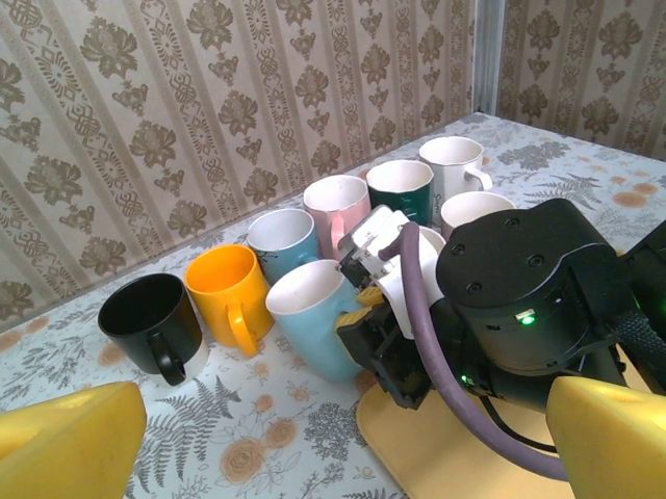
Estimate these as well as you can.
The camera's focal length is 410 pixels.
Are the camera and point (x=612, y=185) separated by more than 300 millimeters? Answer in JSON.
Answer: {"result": true}
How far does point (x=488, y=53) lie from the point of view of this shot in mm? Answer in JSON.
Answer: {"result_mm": 866}
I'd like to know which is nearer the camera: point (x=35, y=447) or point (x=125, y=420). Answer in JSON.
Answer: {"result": "point (x=35, y=447)"}
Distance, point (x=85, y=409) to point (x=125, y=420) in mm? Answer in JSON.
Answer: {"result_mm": 12}
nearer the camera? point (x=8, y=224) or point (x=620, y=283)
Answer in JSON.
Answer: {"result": "point (x=620, y=283)"}
